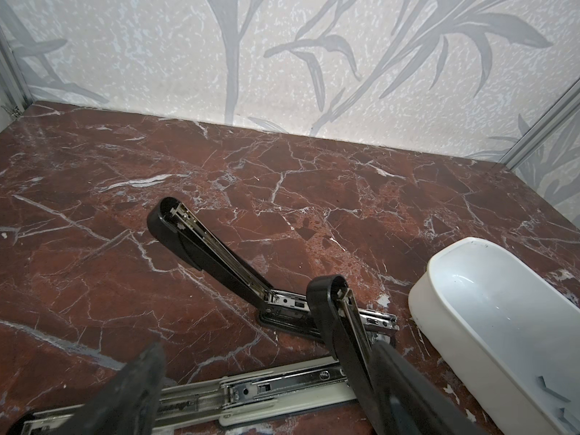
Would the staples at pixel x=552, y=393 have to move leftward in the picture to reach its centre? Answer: Yes.
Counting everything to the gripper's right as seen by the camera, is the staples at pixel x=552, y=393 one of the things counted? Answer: Yes.
